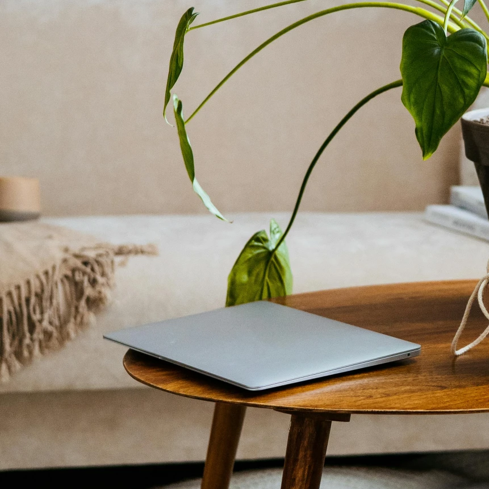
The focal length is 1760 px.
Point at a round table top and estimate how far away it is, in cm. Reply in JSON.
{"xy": [444, 371], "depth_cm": 157.9}
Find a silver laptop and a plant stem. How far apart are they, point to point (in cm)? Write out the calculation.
Silver laptop: at (266, 345), depth ~ 158.3 cm
Plant stem: at (308, 19), depth ~ 155.4 cm
Offset across the image ~ 29.4 cm
Depth offset = 158.3 - 155.4 = 2.9 cm
Distance = sqrt(offset across the image**2 + depth offset**2) = sqrt(29.4**2 + 2.9**2) = 29.5 cm
